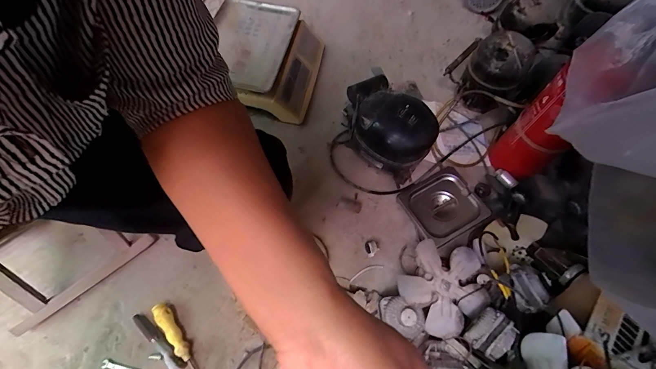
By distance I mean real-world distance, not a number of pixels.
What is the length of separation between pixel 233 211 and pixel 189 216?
1.93 inches

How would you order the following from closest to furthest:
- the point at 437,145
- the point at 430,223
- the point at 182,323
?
the point at 182,323 → the point at 430,223 → the point at 437,145

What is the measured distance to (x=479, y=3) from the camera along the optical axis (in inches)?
39.49

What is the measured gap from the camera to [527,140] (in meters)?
0.721

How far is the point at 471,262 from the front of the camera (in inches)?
24.63

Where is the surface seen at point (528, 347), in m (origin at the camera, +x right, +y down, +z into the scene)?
(0.328, 0.267, 0.511)

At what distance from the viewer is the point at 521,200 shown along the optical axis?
0.714 metres

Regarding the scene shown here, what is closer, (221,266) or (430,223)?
(221,266)

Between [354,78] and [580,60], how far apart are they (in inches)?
22.69

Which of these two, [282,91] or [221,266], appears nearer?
[221,266]

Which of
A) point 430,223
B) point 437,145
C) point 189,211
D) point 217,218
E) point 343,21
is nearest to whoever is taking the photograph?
point 217,218

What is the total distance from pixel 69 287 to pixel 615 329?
0.983 metres

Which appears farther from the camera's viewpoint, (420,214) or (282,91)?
(282,91)

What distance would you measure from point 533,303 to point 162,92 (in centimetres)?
67.8

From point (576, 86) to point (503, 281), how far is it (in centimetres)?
35.4

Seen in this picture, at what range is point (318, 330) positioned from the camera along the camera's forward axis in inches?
6.50

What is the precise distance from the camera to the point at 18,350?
59.4cm

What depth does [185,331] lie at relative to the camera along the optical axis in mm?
625

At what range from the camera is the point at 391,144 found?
655 millimetres

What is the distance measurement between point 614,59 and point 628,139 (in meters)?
0.281

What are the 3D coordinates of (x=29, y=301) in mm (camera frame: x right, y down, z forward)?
(-547, 215, 575)

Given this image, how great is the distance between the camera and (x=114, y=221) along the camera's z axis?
35.1cm

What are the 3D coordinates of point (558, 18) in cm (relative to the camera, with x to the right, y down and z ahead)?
(77.9, -56.2, 105.9)
